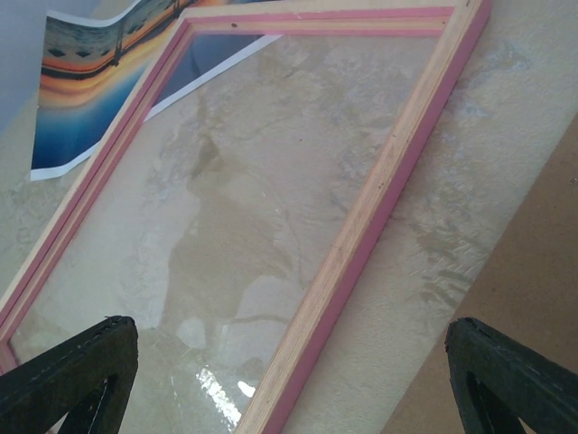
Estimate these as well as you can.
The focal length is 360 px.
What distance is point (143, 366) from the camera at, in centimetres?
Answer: 26.1
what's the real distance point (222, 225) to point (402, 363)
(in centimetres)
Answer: 16.1
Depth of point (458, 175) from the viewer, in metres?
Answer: 0.198
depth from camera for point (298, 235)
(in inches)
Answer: 9.3
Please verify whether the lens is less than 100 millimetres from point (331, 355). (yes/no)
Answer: no
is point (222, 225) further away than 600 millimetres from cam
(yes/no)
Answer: no
